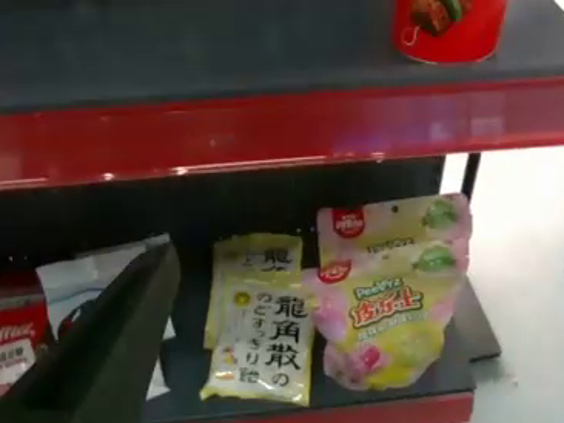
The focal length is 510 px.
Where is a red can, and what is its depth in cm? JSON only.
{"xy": [447, 30], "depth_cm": 27.8}
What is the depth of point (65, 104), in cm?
27.4
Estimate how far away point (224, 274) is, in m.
0.715
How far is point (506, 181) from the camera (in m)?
1.594
